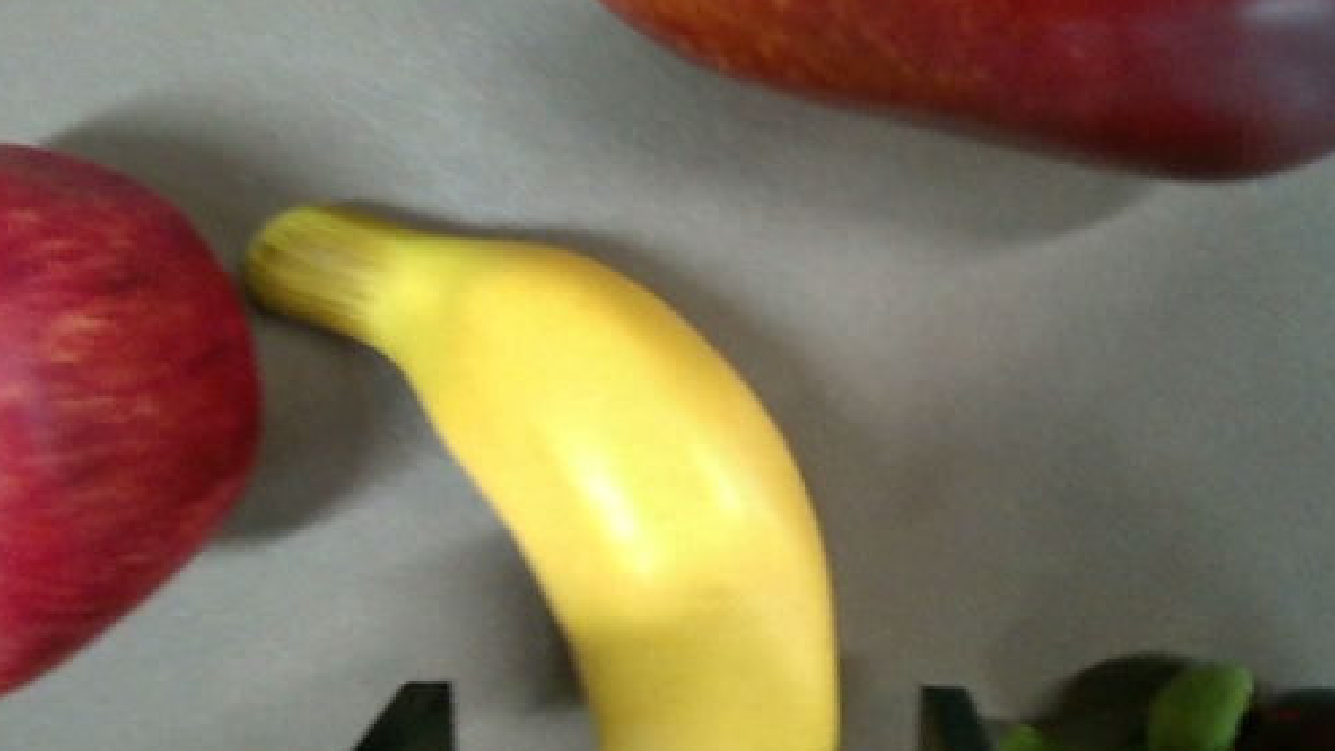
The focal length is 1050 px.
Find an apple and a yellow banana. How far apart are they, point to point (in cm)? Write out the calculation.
Apple: at (68, 356), depth ≈ 11.2 cm
Yellow banana: at (641, 477), depth ≈ 13.3 cm
Difference across the image ≈ 6.2 cm
Depth difference = 13.3 - 11.2 = 2.1 cm
Total distance = √(difference across the image² + depth difference²) = √(6.2² + 2.1²) = 6.5 cm
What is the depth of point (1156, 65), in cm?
10.7
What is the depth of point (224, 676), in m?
0.18
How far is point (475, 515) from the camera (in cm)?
17.0
